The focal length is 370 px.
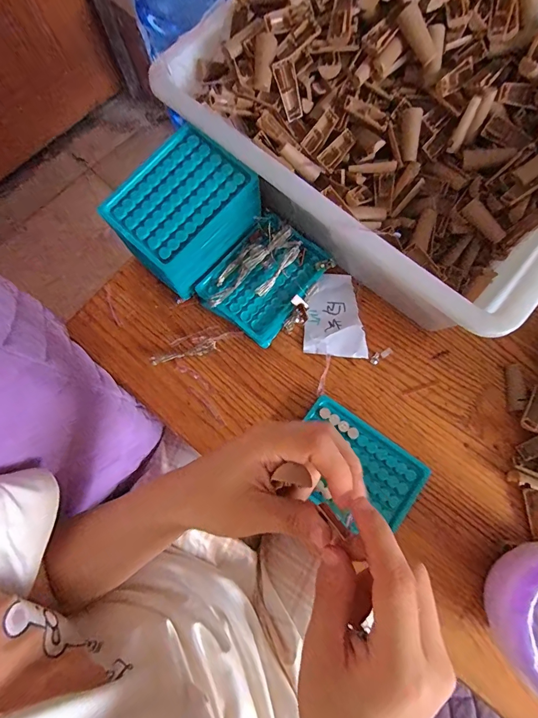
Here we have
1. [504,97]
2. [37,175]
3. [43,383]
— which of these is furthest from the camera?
[37,175]

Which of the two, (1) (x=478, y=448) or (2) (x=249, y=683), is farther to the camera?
(1) (x=478, y=448)

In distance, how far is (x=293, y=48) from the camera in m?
0.351

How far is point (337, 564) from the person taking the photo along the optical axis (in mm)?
189

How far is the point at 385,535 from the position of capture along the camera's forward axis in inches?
6.67

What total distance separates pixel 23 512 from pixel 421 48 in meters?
0.517

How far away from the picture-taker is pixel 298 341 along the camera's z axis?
0.420m

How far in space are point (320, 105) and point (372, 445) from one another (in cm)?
35.5

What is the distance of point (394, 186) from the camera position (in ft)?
1.281

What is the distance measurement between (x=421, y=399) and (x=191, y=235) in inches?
11.49

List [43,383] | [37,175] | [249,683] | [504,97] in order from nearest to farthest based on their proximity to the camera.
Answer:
[43,383] < [249,683] < [504,97] < [37,175]

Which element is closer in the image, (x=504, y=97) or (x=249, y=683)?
(x=249, y=683)

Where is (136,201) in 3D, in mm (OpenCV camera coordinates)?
(-130, -154, 363)

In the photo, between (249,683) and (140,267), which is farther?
(140,267)

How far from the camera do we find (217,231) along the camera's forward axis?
0.372 metres

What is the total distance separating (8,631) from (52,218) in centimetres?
108.0

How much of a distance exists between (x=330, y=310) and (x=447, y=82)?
24.1 cm

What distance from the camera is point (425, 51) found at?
34.9 centimetres

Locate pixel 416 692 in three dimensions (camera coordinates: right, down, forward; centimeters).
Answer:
(5.9, 13.3, 14.8)

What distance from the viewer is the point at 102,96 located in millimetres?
1117

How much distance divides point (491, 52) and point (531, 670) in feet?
1.738

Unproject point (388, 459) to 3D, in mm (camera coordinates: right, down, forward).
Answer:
(121, 102, 377)

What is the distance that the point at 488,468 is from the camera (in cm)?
38.3
